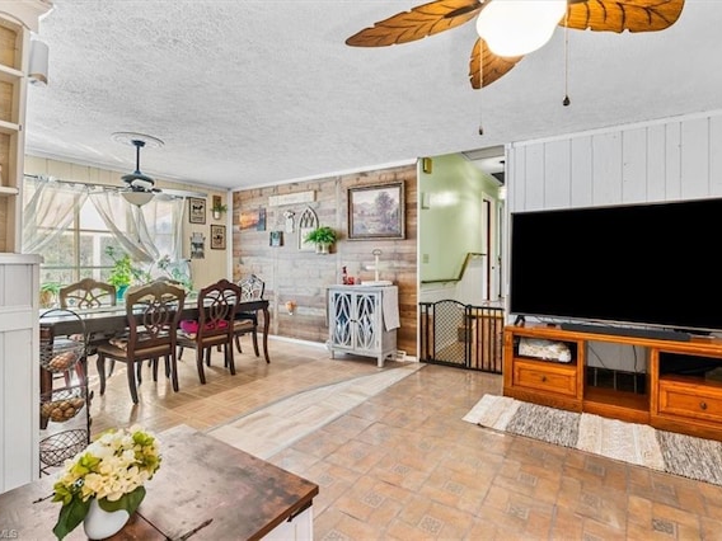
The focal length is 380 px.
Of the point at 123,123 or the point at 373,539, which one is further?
the point at 123,123

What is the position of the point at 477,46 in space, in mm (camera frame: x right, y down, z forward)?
(498, -960, 1606)

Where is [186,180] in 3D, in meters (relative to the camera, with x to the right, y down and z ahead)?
(-2.45, -1.26, 5.36)

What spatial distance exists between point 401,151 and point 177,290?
2515mm

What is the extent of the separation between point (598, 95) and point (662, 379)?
6.52ft

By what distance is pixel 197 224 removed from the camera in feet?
18.3

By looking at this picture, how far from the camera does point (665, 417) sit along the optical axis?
2493 millimetres

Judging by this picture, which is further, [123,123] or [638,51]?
[123,123]

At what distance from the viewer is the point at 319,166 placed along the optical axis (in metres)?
4.58

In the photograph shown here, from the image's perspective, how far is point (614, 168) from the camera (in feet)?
10.3

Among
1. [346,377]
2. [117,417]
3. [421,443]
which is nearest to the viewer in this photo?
[421,443]

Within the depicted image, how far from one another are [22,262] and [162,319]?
1.56 meters

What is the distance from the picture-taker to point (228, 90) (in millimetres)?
2545

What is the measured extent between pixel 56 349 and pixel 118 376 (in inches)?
53.7

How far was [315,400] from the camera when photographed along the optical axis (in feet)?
10.3

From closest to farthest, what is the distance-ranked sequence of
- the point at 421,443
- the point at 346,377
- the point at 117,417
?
the point at 421,443
the point at 117,417
the point at 346,377

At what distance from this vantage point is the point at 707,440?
2360 mm

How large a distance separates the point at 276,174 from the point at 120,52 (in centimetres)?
290

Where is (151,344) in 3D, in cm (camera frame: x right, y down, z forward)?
(-172, 61, 316)

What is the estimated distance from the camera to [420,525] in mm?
1659

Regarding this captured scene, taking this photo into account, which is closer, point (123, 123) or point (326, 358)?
point (123, 123)

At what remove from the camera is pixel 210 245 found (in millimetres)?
5767

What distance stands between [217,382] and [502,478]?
2.61 m
